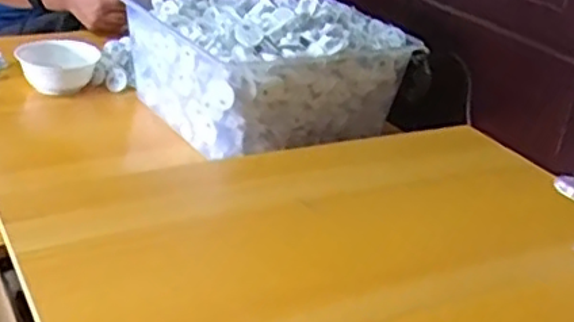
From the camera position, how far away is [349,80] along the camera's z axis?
94.2 centimetres

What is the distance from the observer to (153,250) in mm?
651

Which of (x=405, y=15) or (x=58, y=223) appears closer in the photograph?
(x=58, y=223)

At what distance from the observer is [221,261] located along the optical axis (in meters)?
0.65

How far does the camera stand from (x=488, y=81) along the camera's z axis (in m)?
0.99

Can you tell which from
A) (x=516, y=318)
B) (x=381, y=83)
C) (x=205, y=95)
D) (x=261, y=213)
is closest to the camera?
(x=516, y=318)

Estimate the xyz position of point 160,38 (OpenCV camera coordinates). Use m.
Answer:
(-0.158, -0.153, 0.940)

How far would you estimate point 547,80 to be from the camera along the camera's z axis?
0.92m

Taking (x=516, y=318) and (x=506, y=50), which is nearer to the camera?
(x=516, y=318)

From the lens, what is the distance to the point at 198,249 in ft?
2.14

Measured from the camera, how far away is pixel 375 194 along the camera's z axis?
2.532 ft

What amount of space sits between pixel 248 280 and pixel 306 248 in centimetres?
7.3

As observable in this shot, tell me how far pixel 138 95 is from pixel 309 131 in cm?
27.1

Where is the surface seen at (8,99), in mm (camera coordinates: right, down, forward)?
(-384, -85, 1032)

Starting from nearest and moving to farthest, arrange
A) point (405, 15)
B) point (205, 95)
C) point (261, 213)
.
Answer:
point (261, 213), point (205, 95), point (405, 15)

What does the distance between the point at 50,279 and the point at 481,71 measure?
0.62 meters

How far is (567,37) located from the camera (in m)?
0.86

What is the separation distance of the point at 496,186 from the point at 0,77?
0.70m

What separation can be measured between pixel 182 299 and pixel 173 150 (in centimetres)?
38.7

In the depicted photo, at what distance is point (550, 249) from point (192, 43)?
446mm

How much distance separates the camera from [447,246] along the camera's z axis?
0.72m

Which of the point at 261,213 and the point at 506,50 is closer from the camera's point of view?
the point at 261,213

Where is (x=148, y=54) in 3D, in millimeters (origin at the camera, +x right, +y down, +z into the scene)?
(-182, -139, 986)
